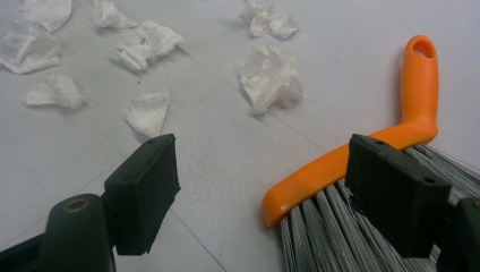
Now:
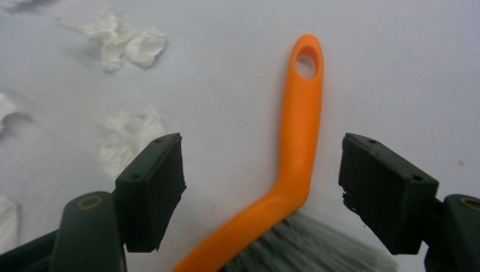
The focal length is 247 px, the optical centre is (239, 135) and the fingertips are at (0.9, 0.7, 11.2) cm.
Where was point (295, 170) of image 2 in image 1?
[423, 113]
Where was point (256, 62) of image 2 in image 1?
[373, 50]
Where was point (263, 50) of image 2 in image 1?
[378, 43]
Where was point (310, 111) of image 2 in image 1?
[430, 78]
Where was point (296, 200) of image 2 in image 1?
[429, 130]
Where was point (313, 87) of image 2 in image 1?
[430, 64]
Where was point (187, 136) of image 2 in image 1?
[314, 86]
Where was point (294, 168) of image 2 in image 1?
[423, 111]
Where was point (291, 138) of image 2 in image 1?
[415, 93]
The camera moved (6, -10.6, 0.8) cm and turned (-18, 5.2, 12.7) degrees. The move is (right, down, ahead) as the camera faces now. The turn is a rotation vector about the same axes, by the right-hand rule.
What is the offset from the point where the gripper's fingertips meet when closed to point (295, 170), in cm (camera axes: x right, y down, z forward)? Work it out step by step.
Match in image 1: (423, 113)
Lens distortion: small
Corrected for the turn = (423, 113) rotated by (18, -5.2, -12.7) degrees = (389, -7)
Shift in y = -7 - 170 = -177 px
Pixels from centre = -7 - 135 = -142 px
Depth = (focal length * move down - pixels from centre * move ahead) / shift = (247 * (-10.6) - (-142) * 0.8) / (-177) = (-2618.2 - (-113.6)) / (-177) = -2504.6 / (-177) = 14.2 cm
Right of the camera = (x - centre x) * depth / focal length = (295 - 239) * 14.2 / 247 = 3.2 cm
Down from the camera = (y - centre y) * depth / focal length = (170 - 135) * 14.2 / 247 = 2.0 cm
From the fingertips = (right, down, depth) - fingertips = (3.2, 2.0, 14.2) - (0.9, 0.7, 11.2) = (2.3, 1.3, 3.0) cm
Would the fingertips close on that exact spot? no
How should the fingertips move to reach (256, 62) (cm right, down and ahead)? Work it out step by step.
Match in image 1: (373, 50)
Lens distortion: small
Corrected for the turn = (373, 50) rotated by (18, -5.2, -12.7) degrees = (334, -76)
Shift in y = -76 - 62 = -138 px
Pixels from centre = -76 - 135 = -211 px
Depth = (focal length * move down - pixels from centre * move ahead) / shift = (247 * (-10.6) - (-211) * 0.8) / (-138) = (-2618.2 - (-168.8)) / (-138) = -2449.4 / (-138) = 17.7 cm
Right of the camera = (x - centre x) * depth / focal length = (256 - 239) * 17.7 / 247 = 1.2 cm
Down from the camera = (y - centre y) * depth / focal length = (62 - 135) * 17.7 / 247 = -5.2 cm
From the fingertips = (right, down, depth) - fingertips = (1.2, -5.2, 17.7) - (0.9, 0.7, 11.2) = (0.3, -5.9, 6.5) cm
Would the fingertips close on that exact spot? no
